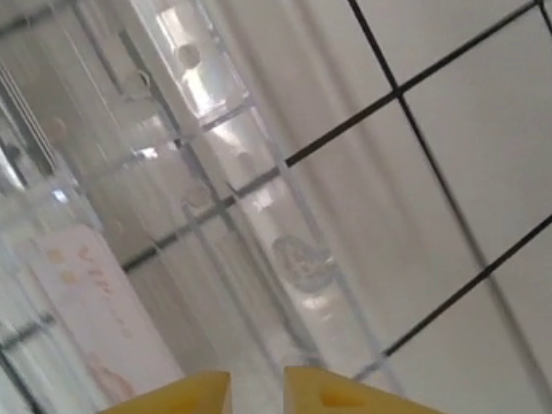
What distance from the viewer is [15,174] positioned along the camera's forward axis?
0.227 m

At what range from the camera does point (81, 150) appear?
237mm

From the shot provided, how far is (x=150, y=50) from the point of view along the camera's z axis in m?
0.247

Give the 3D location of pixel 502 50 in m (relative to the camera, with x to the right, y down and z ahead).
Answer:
(0.113, -0.078, 0.318)

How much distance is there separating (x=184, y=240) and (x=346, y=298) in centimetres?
8.0

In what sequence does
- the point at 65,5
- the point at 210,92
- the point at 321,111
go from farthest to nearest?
1. the point at 321,111
2. the point at 210,92
3. the point at 65,5

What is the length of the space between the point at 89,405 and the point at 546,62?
10.75 inches

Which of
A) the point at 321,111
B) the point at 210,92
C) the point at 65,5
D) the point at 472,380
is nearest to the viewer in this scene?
the point at 65,5

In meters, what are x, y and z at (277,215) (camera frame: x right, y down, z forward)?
(0.000, 0.003, 0.272)

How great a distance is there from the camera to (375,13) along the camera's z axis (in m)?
0.288

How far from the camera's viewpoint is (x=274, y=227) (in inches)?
10.69

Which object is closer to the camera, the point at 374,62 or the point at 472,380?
the point at 374,62

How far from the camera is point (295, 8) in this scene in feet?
0.891

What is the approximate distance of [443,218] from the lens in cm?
30.7

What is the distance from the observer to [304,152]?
0.276 metres

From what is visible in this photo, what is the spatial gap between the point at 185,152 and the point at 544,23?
8.03 inches

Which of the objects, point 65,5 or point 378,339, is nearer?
point 65,5

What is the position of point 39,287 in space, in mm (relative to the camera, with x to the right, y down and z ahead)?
(-88, 30, 233)

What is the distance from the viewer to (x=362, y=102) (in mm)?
287

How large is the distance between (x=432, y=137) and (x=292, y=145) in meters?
0.073

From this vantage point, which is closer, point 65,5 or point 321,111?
point 65,5

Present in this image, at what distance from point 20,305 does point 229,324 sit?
8.3 cm

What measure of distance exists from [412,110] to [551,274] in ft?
0.387
